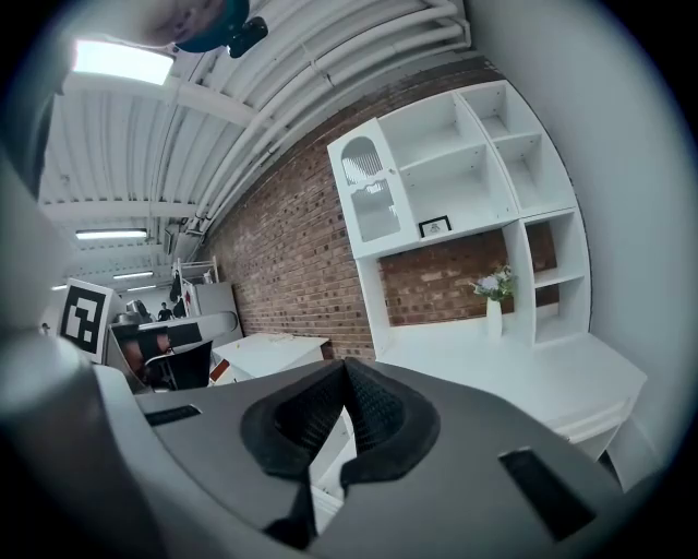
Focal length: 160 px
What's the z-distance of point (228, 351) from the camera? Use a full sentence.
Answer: Along the camera's viewing axis, point (228, 351) is 127 centimetres out.
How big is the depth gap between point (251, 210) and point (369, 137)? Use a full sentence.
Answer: In this image, point (251, 210) is behind point (369, 137) by roughly 106 centimetres.
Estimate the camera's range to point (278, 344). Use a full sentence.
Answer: The distance between the lens and point (278, 344) is 130 centimetres.
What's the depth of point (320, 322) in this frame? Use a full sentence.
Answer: From the viewpoint of this photo, point (320, 322) is 131 centimetres away.
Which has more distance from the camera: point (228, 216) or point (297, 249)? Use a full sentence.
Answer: Looking at point (297, 249) and point (228, 216), the one further back is point (228, 216).
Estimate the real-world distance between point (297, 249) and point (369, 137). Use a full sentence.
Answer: The actual distance between point (297, 249) and point (369, 137) is close to 99 centimetres.
